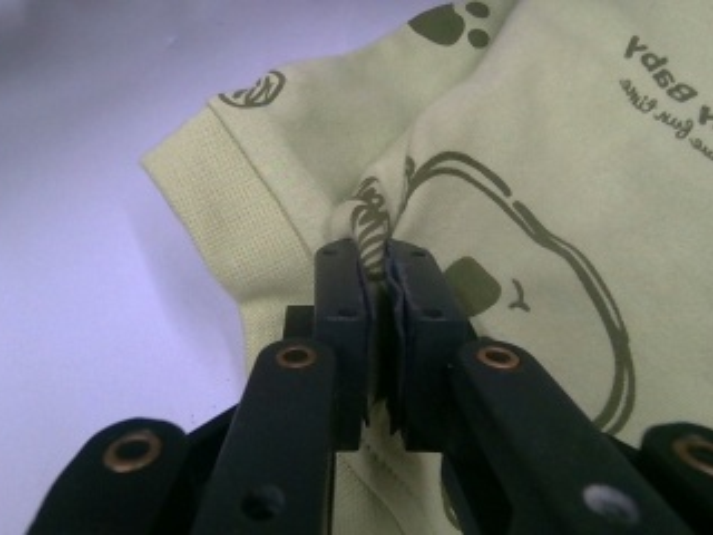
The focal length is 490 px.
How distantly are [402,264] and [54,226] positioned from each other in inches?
4.69

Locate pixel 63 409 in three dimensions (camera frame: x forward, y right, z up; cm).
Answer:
(13.0, -8.2, -3.9)

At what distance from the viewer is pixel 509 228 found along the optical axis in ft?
0.464

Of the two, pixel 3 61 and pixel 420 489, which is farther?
pixel 3 61

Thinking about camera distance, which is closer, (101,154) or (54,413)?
(54,413)

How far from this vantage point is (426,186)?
0.143 m

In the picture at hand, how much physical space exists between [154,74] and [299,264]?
103 millimetres

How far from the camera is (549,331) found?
0.127 meters

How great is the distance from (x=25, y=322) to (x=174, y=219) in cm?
5.4

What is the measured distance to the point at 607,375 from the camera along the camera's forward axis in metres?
0.121

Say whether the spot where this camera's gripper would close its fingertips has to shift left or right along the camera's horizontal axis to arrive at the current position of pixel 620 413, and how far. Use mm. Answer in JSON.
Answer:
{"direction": "right", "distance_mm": 59}

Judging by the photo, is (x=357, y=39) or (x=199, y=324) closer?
(x=199, y=324)

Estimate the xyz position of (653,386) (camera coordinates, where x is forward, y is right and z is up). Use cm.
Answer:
(11.8, 7.1, -2.8)

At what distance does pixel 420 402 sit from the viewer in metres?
0.081

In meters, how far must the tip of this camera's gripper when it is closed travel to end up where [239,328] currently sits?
0.036

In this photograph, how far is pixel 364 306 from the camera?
84 mm

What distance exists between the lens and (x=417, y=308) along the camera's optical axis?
8.1cm

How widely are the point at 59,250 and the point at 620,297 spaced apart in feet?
0.538

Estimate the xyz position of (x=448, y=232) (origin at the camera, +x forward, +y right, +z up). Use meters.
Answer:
(0.139, 0.026, 0.010)

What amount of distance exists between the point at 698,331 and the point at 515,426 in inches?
3.60

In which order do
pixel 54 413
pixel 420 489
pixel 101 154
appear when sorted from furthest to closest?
1. pixel 101 154
2. pixel 54 413
3. pixel 420 489

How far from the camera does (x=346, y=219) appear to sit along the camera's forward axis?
12.6 centimetres

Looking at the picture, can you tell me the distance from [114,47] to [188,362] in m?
0.124

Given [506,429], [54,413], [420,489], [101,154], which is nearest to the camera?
[506,429]

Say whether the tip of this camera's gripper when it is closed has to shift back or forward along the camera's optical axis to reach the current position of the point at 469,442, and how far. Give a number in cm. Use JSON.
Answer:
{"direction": "back", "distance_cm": 4.0}

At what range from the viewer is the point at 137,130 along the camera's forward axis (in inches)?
6.33

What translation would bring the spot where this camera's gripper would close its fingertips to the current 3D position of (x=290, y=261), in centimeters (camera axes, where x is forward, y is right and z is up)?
(0.6, -1.9, 0.8)
